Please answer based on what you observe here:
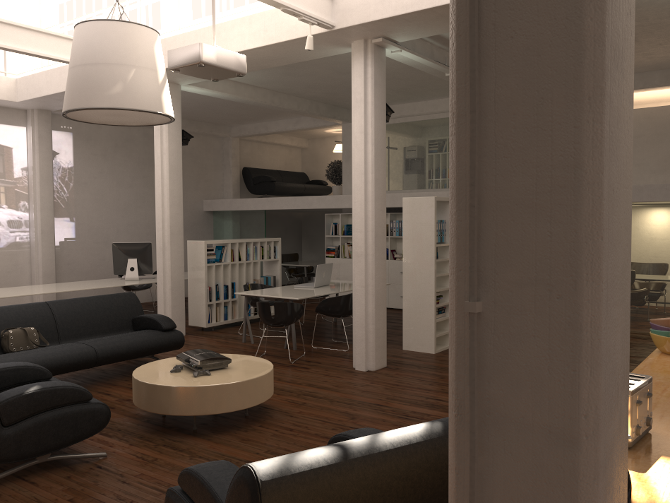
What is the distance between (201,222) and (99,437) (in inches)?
524

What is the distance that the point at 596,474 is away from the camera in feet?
5.09

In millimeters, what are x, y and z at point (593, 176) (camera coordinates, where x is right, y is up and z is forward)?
(628, 183, 1513)

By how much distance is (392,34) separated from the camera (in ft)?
29.8

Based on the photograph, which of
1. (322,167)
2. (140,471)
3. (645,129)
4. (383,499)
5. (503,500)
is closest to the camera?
(503,500)

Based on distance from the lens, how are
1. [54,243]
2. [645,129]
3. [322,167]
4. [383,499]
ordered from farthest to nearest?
[322,167], [54,243], [645,129], [383,499]

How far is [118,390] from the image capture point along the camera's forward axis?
28.2 feet

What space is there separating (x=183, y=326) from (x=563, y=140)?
38.7 ft

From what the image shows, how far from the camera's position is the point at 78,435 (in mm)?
5868

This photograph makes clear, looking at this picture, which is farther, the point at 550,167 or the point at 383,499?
the point at 383,499

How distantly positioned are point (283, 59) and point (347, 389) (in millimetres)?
5553

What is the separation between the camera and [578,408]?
154 cm

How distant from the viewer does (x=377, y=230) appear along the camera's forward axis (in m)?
9.53

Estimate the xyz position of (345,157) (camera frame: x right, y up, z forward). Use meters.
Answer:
(0.30, 2.63, 17.44)

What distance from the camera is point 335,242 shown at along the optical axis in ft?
57.8

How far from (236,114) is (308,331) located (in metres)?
7.58

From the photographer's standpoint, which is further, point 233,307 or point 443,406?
point 233,307

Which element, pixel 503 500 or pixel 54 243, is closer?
pixel 503 500

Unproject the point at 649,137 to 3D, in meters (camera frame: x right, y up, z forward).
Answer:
(6.75, 2.45, 13.37)

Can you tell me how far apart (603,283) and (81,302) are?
9465 mm

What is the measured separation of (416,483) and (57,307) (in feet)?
24.9

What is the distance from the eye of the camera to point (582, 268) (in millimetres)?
1522

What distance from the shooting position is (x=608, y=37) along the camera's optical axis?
1.52 meters
